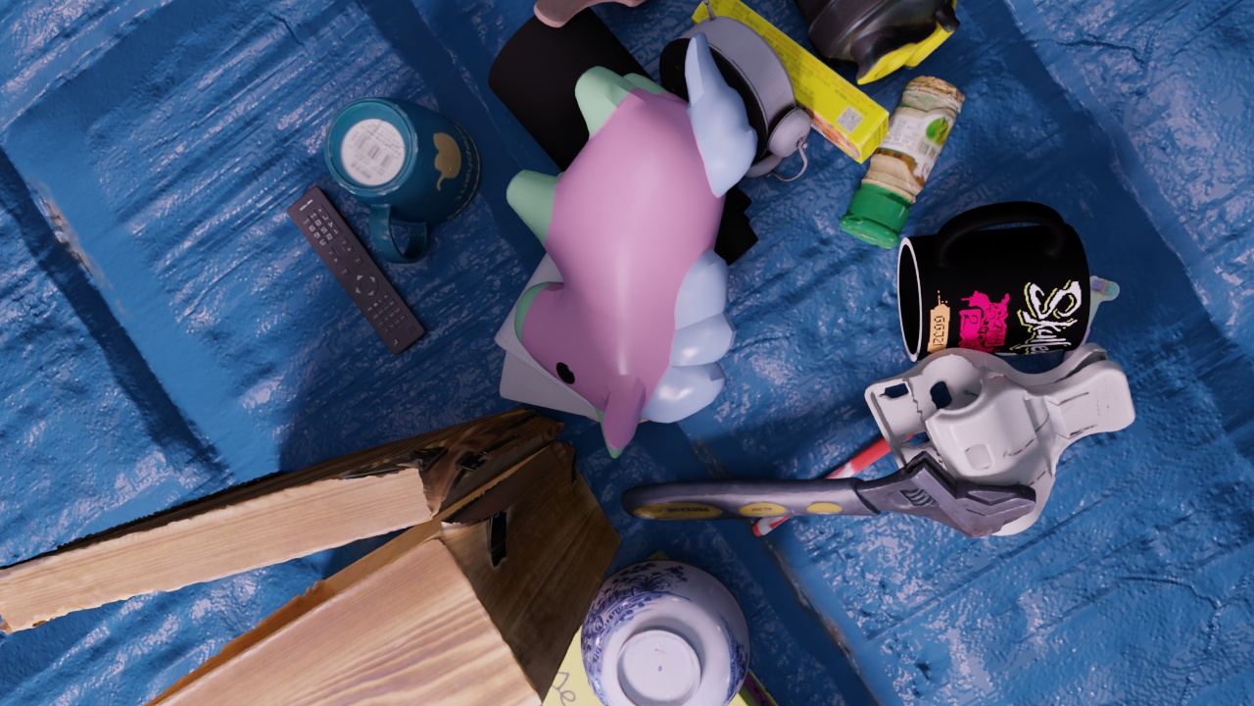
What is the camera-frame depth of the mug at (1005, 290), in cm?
56.6
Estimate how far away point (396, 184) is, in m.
0.575
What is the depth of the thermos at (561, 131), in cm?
60.4
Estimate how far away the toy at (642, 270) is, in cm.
51.8
